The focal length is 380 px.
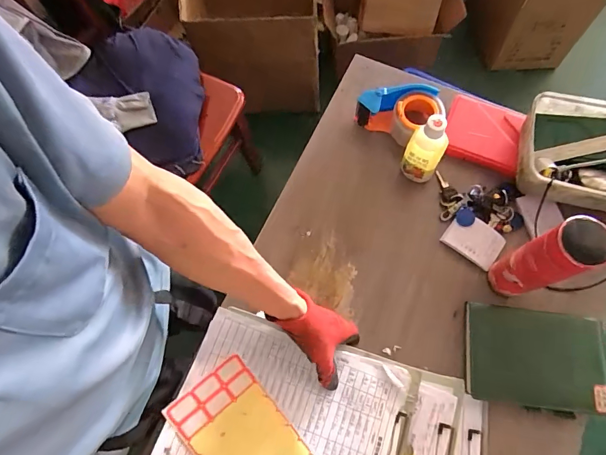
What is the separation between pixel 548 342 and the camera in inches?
21.71

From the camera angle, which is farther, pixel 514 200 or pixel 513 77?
pixel 513 77

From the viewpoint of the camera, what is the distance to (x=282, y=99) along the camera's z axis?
143.5 cm

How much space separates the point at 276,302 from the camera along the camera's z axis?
46.7 centimetres

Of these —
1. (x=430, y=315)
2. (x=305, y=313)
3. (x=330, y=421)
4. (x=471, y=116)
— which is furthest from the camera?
(x=471, y=116)

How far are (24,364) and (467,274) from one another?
0.58 meters

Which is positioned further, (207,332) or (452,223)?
(452,223)

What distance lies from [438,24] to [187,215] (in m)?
1.08

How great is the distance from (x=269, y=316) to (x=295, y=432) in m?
0.17

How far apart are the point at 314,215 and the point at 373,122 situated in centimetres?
20.4

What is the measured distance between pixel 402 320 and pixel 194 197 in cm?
40.0

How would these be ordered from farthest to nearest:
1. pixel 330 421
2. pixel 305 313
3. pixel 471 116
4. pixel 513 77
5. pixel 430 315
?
pixel 513 77 > pixel 471 116 > pixel 430 315 > pixel 330 421 > pixel 305 313

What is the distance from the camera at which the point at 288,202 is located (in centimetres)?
68.7

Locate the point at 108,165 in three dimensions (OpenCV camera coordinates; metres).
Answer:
(-0.143, -0.046, 0.295)

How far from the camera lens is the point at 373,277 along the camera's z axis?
64.5 centimetres

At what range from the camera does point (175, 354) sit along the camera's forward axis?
2.842 feet

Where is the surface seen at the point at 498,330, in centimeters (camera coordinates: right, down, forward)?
(30.9, 16.2, 58.2)

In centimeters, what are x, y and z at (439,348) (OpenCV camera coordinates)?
(21.9, 19.4, 59.7)

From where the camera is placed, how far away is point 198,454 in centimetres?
51.2

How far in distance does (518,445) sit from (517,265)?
262 mm

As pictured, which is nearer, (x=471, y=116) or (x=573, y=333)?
(x=573, y=333)

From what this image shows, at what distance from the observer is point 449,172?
0.68 m

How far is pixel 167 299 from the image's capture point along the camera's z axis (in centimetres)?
49.5
